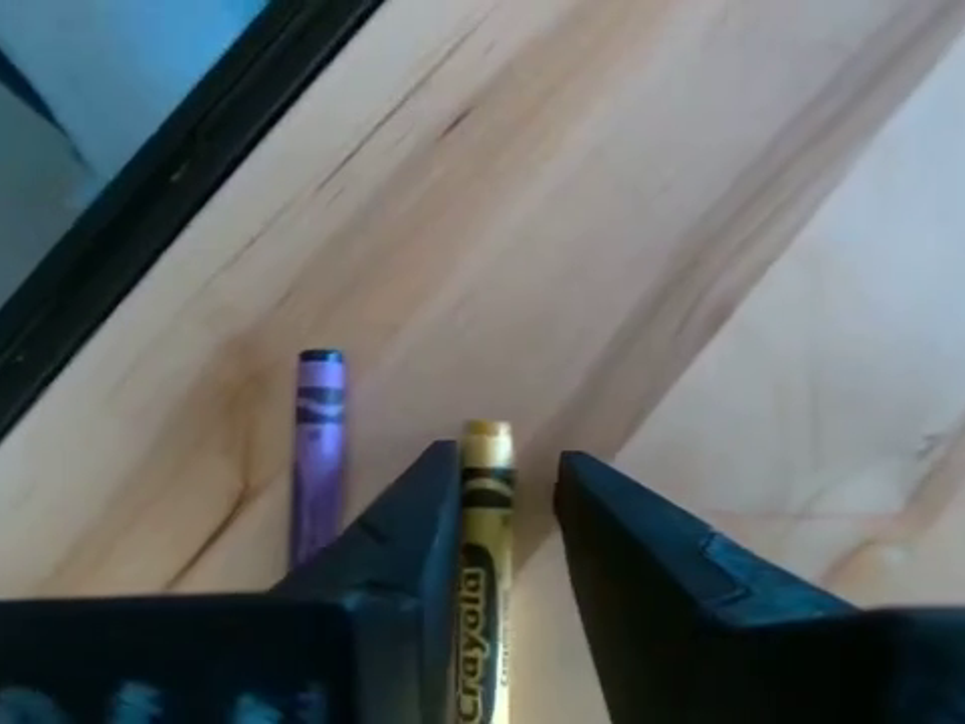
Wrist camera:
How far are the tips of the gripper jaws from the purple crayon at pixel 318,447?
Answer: around 3.7 cm
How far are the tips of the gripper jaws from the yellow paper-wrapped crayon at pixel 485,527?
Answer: around 1.2 cm
